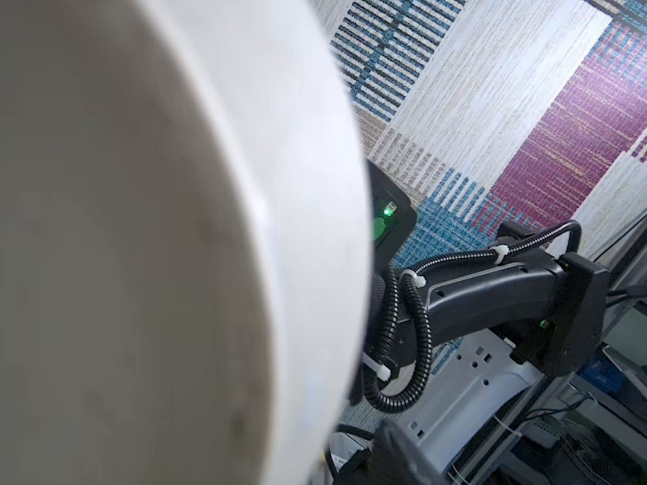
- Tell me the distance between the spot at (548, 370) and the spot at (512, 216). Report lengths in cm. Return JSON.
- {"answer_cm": 37.5}
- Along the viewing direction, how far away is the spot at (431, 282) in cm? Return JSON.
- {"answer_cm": 36.4}
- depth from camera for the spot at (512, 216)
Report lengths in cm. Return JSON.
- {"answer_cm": 76.3}
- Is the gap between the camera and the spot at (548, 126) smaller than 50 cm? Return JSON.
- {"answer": false}
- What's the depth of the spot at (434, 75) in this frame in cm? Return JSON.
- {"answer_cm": 71.2}
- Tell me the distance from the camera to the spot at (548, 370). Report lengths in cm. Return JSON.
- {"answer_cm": 44.0}
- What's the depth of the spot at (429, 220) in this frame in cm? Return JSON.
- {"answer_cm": 76.0}
